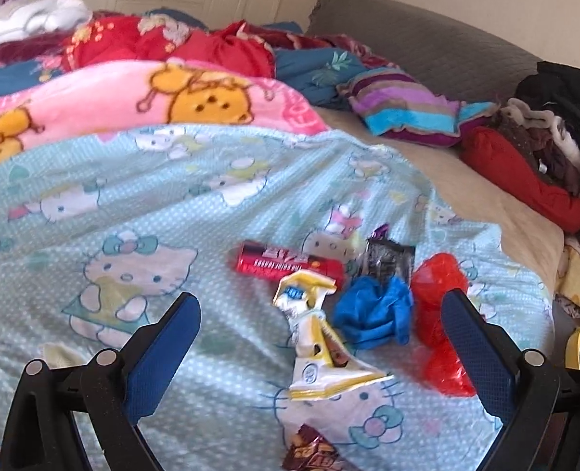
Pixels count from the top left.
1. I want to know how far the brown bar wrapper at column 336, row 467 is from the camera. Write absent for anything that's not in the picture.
The depth is 13.2 centimetres.
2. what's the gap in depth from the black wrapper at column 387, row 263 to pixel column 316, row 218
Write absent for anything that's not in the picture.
It's 8.4 centimetres farther away.
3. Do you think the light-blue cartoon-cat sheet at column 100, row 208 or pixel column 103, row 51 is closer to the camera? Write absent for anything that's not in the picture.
The light-blue cartoon-cat sheet at column 100, row 208 is nearer the lens.
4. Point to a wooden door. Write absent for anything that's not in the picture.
absent
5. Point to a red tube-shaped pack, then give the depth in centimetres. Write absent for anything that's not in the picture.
column 288, row 265, 24.4 centimetres
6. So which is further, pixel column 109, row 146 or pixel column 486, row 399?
Pixel column 109, row 146 sits farther back.
